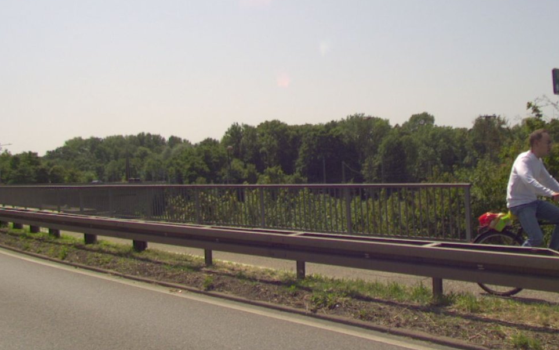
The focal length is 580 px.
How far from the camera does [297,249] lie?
7.00 metres

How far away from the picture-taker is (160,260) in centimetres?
946

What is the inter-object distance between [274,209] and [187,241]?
3.28 m

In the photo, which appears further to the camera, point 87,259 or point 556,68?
point 87,259

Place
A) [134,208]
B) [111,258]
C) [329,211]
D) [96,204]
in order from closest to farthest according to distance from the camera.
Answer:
[111,258]
[329,211]
[134,208]
[96,204]

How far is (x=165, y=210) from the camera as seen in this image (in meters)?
14.7

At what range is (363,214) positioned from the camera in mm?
10703

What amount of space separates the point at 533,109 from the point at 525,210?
847cm

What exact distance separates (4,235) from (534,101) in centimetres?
1351

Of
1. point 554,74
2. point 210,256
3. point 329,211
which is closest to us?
point 554,74

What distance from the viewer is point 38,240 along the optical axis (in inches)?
516

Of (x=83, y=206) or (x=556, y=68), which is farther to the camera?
(x=83, y=206)

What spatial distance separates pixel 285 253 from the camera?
277 inches

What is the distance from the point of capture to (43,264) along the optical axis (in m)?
11.0

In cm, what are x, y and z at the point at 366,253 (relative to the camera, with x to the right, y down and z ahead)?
(94, 82, 617)

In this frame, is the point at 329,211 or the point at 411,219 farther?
the point at 329,211

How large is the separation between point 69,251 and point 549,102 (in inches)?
431

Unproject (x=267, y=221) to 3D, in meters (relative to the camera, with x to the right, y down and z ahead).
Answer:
(-0.24, 0.97, 12.55)

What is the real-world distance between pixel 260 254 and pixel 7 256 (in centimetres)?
727

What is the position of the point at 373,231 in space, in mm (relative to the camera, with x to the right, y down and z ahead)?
(1653, 956, 10086)

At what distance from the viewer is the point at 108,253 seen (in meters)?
10.5

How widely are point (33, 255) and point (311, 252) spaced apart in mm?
7434

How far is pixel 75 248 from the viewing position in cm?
1139
